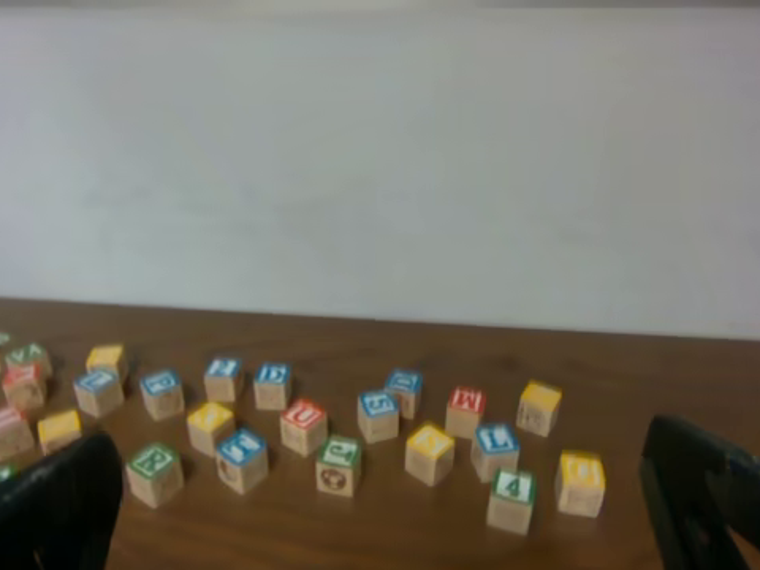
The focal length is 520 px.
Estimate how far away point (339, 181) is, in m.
0.590
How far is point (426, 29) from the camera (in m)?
0.513
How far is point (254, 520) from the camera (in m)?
0.387
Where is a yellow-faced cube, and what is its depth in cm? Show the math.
Pixel: (581, 469)
Endpoints: (580, 452), (580, 515)
Apparent span = 515 - 452 = 63 px
Physical span ≈ 4.7 cm
Distance = focal length × physical span / apparent span = 520 × 4.7 / 63 = 38.8 cm
